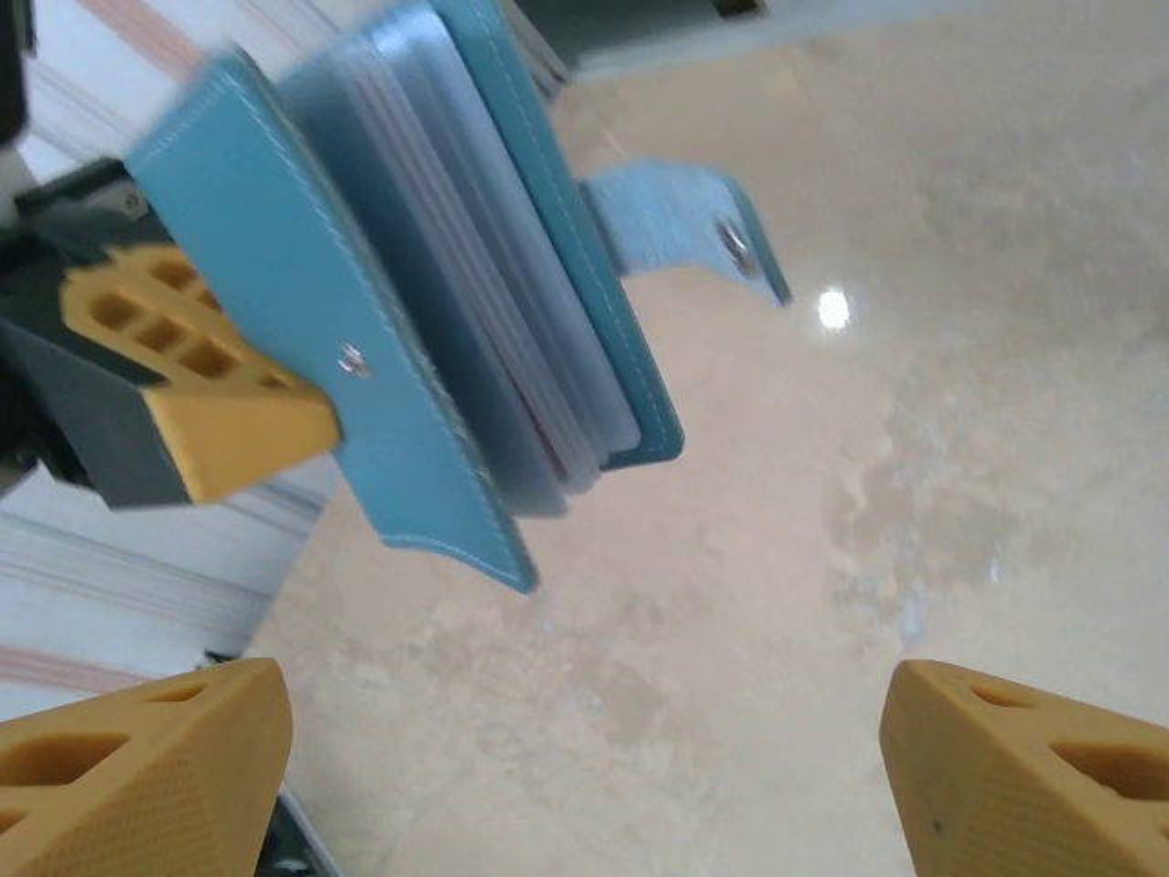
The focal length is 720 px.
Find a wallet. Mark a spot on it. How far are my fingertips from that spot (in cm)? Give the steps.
Where the fingertips would meet: pixel (585, 693), depth: about 9.4 cm
Wallet: pixel (379, 209), depth: about 12.9 cm
Ahead = object depth - fingertip depth = 12.9 - 9.4 = 3.5 cm
Right of the fingertips: about -3.7 cm
Down from the fingertips: about -7.4 cm
Total distance = sqrt(ahead^2 + right^2 + down^2) = sqrt(3.5^2 + (-3.7)^2 + (-7.4)^2) = 9.0 cm
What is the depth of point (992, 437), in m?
0.345
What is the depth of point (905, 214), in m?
0.432
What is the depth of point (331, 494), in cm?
70.5
